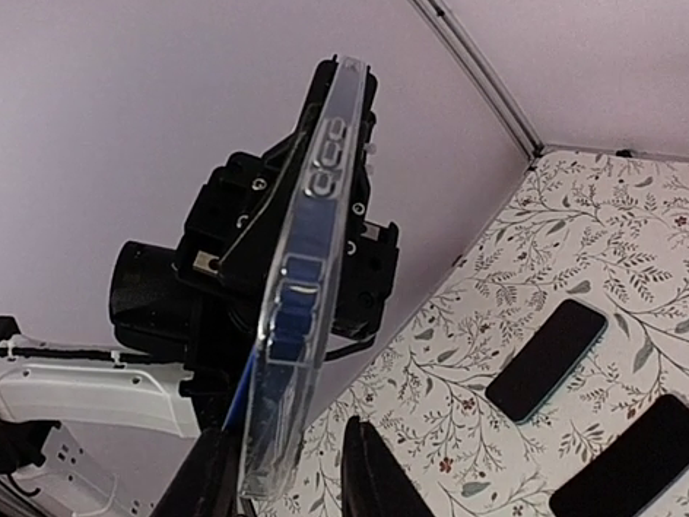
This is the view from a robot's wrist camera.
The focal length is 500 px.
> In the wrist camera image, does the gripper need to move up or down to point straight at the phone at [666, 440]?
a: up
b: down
b
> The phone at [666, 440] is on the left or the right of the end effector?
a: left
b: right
b
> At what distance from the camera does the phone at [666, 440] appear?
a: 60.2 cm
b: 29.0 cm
b
